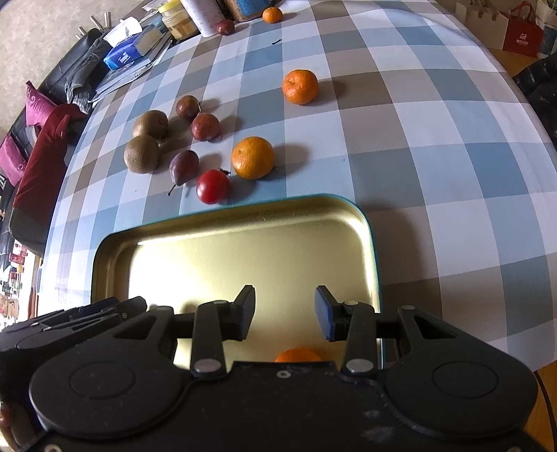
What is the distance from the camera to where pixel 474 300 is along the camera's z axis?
16.8 centimetres

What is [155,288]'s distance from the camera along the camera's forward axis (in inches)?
10.10

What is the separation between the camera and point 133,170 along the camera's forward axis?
0.989 ft

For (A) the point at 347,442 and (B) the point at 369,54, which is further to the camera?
(B) the point at 369,54

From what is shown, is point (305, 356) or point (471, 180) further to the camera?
point (471, 180)

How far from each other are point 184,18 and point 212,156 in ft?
1.482

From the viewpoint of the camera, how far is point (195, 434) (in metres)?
0.035

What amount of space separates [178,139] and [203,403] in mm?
355

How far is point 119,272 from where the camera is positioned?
27.8cm

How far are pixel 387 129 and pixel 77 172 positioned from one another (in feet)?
1.934

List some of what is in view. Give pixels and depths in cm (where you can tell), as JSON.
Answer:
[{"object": "tray", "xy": [368, 222]}, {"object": "mandarin", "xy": [298, 355], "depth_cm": 17.3}]

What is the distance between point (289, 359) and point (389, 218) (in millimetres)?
142

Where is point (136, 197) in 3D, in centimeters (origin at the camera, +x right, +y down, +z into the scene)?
(-20.8, -4.3, 31.8)

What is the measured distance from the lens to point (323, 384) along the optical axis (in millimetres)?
51

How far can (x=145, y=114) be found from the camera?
1.018 ft

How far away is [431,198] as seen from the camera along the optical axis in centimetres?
20.7

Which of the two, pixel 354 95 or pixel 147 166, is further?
pixel 147 166

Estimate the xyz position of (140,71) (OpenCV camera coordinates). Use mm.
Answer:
(-363, -395, 487)
